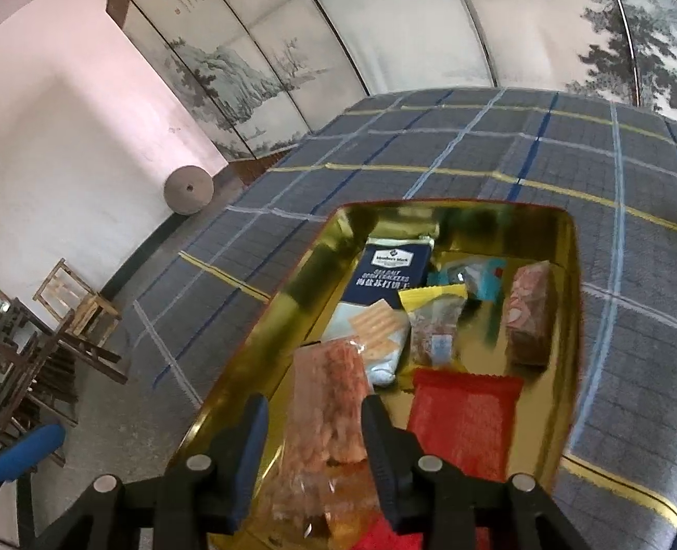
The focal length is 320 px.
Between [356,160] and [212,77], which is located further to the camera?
[212,77]

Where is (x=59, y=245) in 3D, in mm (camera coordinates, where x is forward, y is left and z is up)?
(1955, 2356, 358)

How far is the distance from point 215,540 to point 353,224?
0.764 feet

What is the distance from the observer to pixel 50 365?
1.65m

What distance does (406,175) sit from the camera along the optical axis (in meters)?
0.35

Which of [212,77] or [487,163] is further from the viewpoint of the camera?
[212,77]

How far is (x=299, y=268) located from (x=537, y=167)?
0.26 m

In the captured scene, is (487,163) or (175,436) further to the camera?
(487,163)

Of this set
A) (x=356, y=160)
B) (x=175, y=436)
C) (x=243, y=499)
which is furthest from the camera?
(x=356, y=160)

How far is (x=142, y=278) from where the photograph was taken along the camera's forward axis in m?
2.35

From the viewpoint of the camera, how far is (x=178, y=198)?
8.546ft

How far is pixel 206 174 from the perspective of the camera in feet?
8.89

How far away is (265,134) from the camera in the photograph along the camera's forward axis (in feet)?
5.65

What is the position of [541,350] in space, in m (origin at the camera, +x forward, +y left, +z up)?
(0.136, -0.105, -0.035)

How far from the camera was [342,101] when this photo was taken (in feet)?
4.11

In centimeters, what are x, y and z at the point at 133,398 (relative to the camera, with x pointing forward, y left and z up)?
(130.5, 105.2, -61.1)

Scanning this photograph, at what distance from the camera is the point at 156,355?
0.31 metres

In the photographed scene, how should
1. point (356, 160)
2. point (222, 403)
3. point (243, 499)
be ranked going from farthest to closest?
point (356, 160), point (222, 403), point (243, 499)

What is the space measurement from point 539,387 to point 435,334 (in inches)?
2.70

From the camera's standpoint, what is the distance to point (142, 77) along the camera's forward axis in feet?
6.96

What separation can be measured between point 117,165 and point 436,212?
2.97 meters

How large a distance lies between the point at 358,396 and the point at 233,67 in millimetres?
1777

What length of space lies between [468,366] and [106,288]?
3.09m
